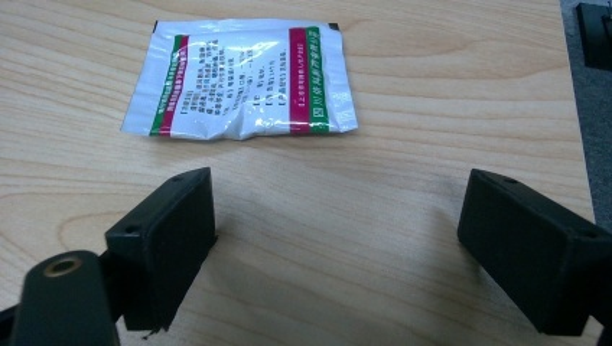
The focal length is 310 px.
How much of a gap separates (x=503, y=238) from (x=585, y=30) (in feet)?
4.370

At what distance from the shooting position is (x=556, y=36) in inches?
5.64

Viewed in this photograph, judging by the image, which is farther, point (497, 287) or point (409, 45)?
point (409, 45)

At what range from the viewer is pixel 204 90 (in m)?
0.121

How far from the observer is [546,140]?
11.7 cm

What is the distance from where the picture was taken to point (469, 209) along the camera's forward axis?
85 millimetres

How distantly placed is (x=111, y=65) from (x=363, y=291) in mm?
139

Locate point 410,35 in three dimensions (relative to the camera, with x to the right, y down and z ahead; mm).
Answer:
(49, -64, 144)

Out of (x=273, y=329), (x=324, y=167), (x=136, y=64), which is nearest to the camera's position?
(x=273, y=329)

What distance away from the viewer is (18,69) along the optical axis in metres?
0.136

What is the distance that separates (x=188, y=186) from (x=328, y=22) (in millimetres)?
112

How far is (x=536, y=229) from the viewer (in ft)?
0.211

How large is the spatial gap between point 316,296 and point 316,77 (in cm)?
7.9

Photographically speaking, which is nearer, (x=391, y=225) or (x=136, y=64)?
(x=391, y=225)

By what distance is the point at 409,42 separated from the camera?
14.2 centimetres

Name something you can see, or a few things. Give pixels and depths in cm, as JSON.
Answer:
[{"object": "sachet", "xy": [241, 80], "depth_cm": 12.3}]

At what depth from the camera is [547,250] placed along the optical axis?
62 mm

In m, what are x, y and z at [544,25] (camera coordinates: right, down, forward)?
(0.114, -0.070, 0.147)
